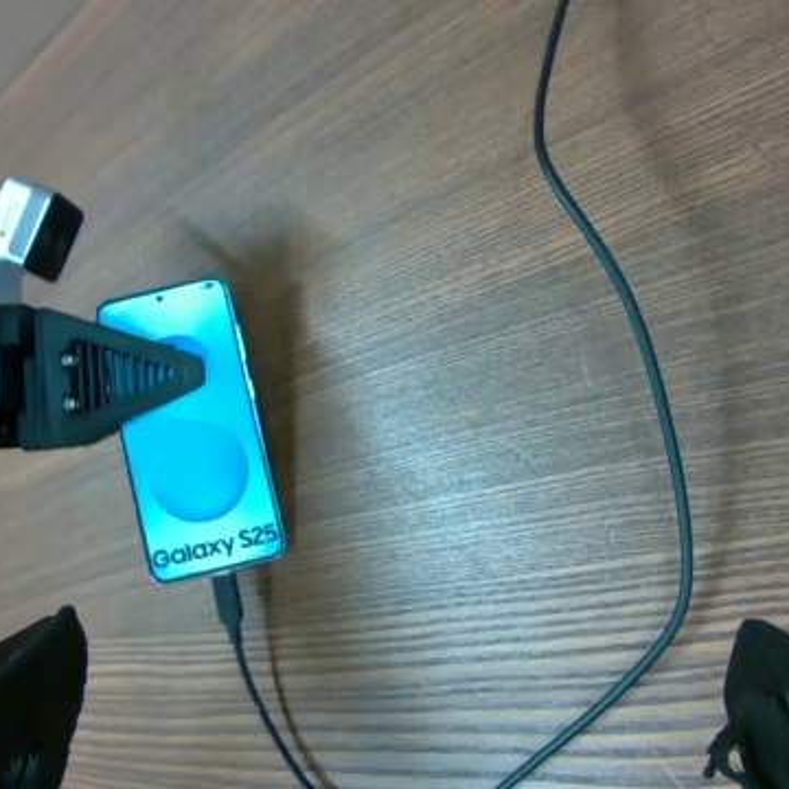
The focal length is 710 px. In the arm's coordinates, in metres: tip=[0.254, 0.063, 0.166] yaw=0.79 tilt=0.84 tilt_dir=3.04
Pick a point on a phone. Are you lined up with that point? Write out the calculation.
Phone: at (196, 446)
Spot straight below the gripper: (711, 580)
Offset right in the picture ≈ -0.229 m
Offset up in the picture ≈ 0.056 m
Picture right, in the arm's axes = (cos(yaw), sin(yaw)) = (cos(0.79), sin(0.79)) = (0.704, 0.710)
Picture up, in the arm's axes = (-sin(yaw), cos(yaw)) = (-0.710, 0.704)
Move = offset right × picture right + offset up × picture up = -0.229 × (0.704, 0.710) + 0.056 × (-0.710, 0.704) = (-0.201, -0.123) m
Target = tip + move = (0.254, 0.063) + (-0.201, -0.123) = (0.053, -0.060) m
Length of the move = √((-0.201)² + (-0.123)²) = 0.236 m
Lined up (within 0.02 m)? 0.236 ≥ 0.02, so no
